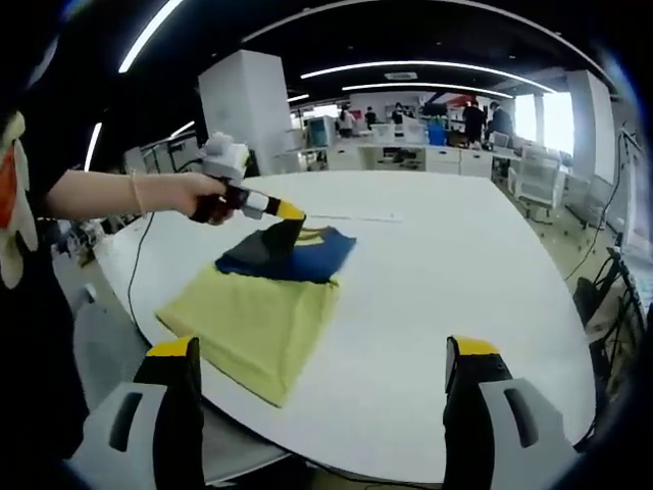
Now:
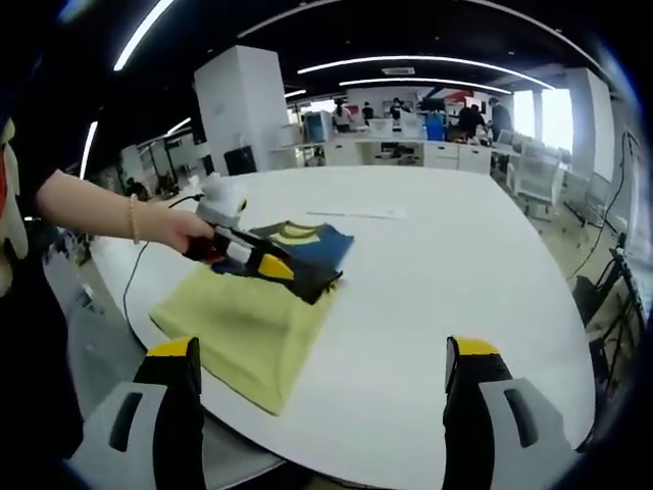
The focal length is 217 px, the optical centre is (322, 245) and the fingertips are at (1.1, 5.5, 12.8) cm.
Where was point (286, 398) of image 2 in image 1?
[290, 391]
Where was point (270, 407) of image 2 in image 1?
[274, 400]
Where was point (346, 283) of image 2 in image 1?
[349, 283]
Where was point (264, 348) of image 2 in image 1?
[269, 344]
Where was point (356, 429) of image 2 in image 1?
[358, 422]
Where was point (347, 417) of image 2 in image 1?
[349, 410]
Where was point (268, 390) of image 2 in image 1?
[273, 383]
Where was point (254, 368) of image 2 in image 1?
[259, 362]
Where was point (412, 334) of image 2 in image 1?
[413, 333]
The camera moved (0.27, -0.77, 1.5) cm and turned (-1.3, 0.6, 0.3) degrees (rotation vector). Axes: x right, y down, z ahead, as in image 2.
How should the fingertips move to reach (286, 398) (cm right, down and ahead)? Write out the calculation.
In image 1: (290, 391)
Lens distortion: too large to triangulate
Depth ≈ 22.1 cm
Right of the camera ≈ -4.5 cm
Down from the camera ≈ 19.3 cm
Offset = (right, down, depth) - fingertips = (-4.5, 19.3, 22.1) - (1.1, 5.5, 12.8) = (-5.6, 13.8, 9.3) cm
Between the fingers? no
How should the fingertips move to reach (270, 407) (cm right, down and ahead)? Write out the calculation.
In image 1: (274, 400)
Lens distortion: too large to triangulate
Depth ≈ 21.0 cm
Right of the camera ≈ -6.4 cm
Down from the camera ≈ 20.4 cm
Offset = (right, down, depth) - fingertips = (-6.4, 20.4, 21.0) - (1.1, 5.5, 12.8) = (-7.5, 14.9, 8.2) cm
Between the fingers? no
